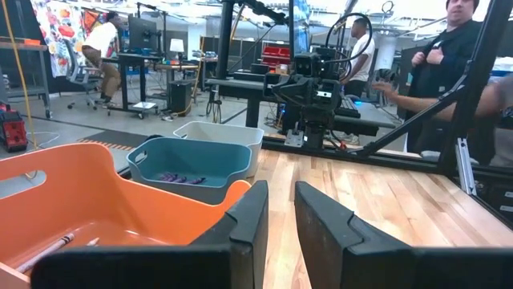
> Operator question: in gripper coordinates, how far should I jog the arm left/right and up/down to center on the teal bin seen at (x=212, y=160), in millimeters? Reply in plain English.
To line the gripper up with the teal bin seen at (x=212, y=160) in its own frame, it should move 107 millimeters left and 156 millimeters down.
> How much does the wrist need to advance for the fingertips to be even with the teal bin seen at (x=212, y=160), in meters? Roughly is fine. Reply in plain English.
Counting only the direction the gripper points, the teal bin seen at (x=212, y=160) is ahead of the jaw tips by 0.40 meters.
